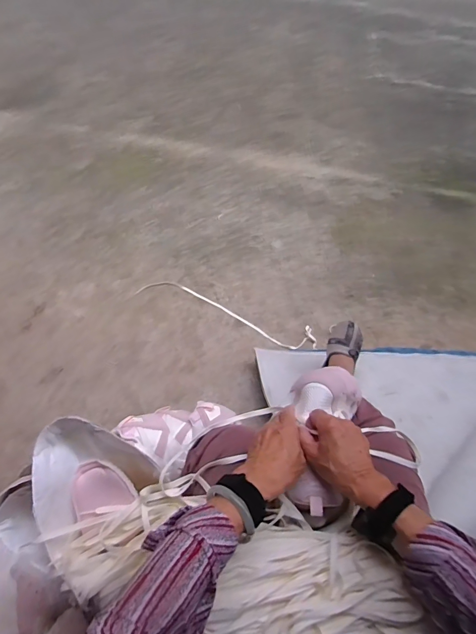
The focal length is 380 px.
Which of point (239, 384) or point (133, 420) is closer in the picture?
point (133, 420)

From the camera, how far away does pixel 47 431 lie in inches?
19.62

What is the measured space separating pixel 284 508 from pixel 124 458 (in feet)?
0.745

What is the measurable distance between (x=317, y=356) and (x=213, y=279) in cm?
46.7

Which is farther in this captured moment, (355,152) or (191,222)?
(355,152)

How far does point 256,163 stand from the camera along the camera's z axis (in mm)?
1732

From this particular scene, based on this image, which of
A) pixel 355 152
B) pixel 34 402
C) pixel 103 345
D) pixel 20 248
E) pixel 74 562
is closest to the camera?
pixel 74 562

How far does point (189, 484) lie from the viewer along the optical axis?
0.523 metres

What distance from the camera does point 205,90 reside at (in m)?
2.143

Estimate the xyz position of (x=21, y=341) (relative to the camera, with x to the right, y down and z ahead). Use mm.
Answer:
(-637, 72, 1109)

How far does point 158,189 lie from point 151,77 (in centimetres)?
115.3

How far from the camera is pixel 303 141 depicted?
191.8cm

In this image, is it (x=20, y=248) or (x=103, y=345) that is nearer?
(x=103, y=345)

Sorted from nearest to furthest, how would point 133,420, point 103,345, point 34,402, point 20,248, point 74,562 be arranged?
point 74,562 → point 133,420 → point 34,402 → point 103,345 → point 20,248

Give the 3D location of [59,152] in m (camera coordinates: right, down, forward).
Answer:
(-0.808, -0.742, 1.707)

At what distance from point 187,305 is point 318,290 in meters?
0.449

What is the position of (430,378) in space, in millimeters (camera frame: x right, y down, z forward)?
(537, 172, 1050)

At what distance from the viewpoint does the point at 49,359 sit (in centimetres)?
108.1

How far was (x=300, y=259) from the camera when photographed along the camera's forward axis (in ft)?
4.545

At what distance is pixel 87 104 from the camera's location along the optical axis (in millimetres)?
2145

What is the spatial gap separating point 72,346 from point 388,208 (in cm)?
139.9

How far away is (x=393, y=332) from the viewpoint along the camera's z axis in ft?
3.932

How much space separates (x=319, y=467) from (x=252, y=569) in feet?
0.457
